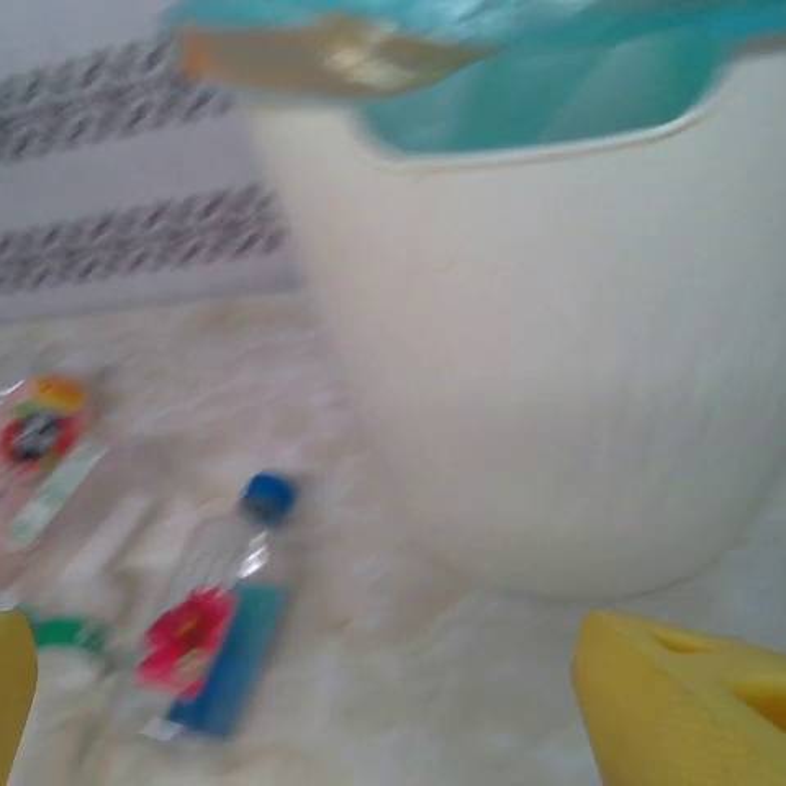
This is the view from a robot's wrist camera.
Operator: Starting at the middle of the photo, does the path to the blue-capped bottle at (212, 631) head away from or towards the right border?
Robot: Away from
Operator: Does the part of the bin at (564, 361) fall inside the right half of the frame?
Robot: Yes
Operator: If the camera were level and pointing due south, would the bin at (564, 361) be toward the east or west?
Robot: West
